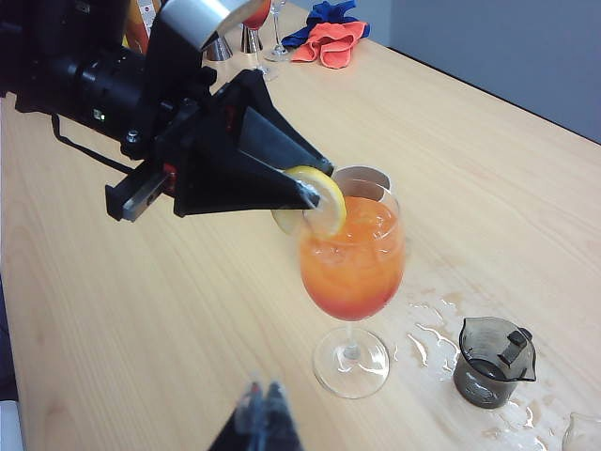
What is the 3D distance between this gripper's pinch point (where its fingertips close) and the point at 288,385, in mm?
330

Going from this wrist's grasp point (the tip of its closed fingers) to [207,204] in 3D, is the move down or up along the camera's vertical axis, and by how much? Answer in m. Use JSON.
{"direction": "up", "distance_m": 0.049}

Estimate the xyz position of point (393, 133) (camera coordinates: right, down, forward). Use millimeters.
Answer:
(143, -147, 696)

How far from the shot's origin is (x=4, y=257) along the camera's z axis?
0.560m

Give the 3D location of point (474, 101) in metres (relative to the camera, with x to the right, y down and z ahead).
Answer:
(0.295, -0.215, 0.750)

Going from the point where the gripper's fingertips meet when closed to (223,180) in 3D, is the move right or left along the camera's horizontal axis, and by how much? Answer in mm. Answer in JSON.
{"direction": "left", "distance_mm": 41}

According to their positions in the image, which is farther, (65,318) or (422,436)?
(65,318)

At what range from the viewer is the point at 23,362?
44.6 centimetres

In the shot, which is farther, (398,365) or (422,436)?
(398,365)

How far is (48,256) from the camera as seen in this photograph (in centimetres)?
55.5

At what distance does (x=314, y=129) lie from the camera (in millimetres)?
726

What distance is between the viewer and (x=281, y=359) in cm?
42.4

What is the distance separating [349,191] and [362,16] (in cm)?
235.4

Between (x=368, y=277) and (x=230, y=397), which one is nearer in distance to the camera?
(x=368, y=277)

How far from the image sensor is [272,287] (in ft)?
1.611

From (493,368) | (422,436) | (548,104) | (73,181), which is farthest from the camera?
(548,104)

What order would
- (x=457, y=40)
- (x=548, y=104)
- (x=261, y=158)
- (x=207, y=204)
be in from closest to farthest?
1. (x=207, y=204)
2. (x=261, y=158)
3. (x=548, y=104)
4. (x=457, y=40)

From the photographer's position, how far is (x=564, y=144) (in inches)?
25.26

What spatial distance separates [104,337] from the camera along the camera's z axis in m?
0.460

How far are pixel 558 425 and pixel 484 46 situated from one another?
75.25 inches

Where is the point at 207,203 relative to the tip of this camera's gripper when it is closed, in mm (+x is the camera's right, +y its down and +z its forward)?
(-50, -50, 161)

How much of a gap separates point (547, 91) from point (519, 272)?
1.555m

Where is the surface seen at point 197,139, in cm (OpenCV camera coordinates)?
(-5.8, -4.5, 23.0)

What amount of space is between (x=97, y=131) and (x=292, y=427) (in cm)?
28.7

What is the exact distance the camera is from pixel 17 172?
699mm

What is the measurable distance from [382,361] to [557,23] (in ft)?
5.520

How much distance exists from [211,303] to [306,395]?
5.96 inches
